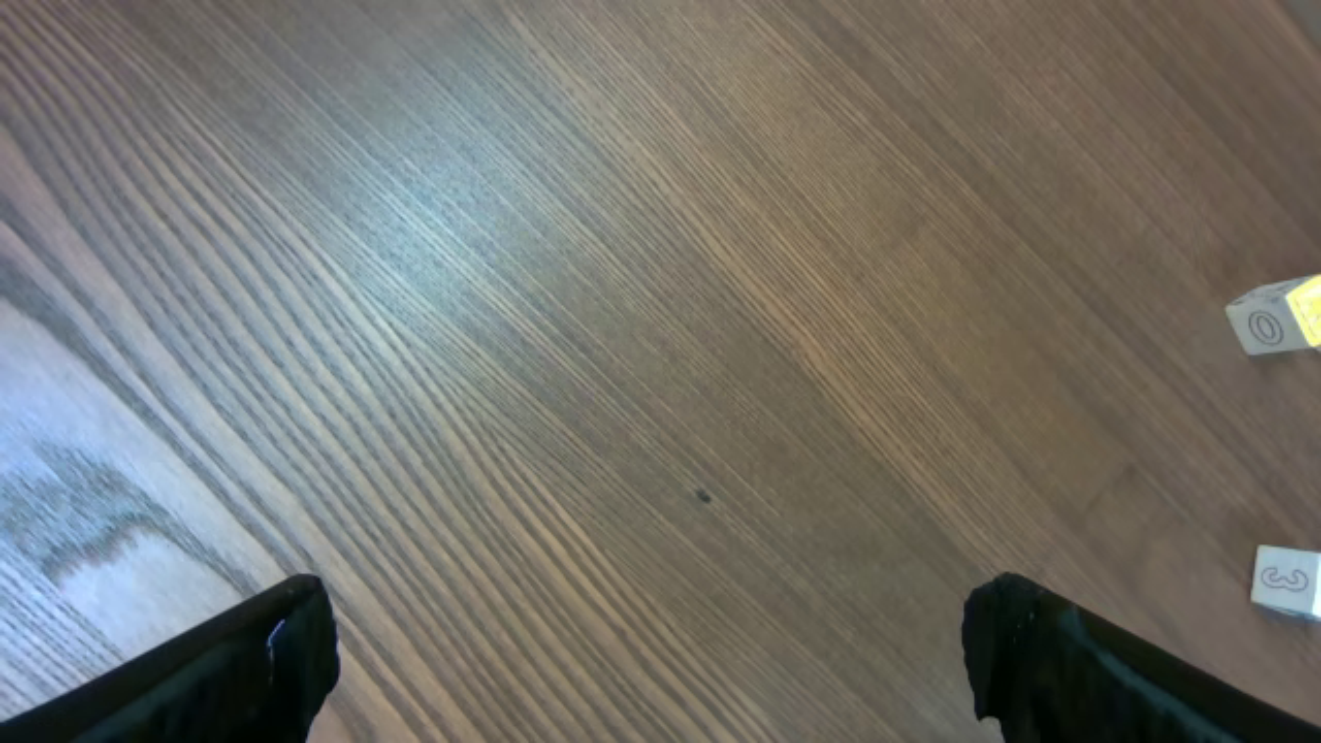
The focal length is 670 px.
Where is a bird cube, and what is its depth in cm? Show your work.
Location: (1272, 312)
Opposite edges: (1271, 285), (1282, 350)
Size in pixels = √((1282 - 1271)² + (350 - 285)²) = 66 px
Physical size ≈ 3.4 cm
Distance = focal length · physical size / size in pixels = 670 · 3.4 / 66 = 34.5 cm
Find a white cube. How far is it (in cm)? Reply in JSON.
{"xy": [1286, 574], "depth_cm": 33.3}
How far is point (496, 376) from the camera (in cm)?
28.0
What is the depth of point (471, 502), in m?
0.273
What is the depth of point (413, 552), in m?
0.267
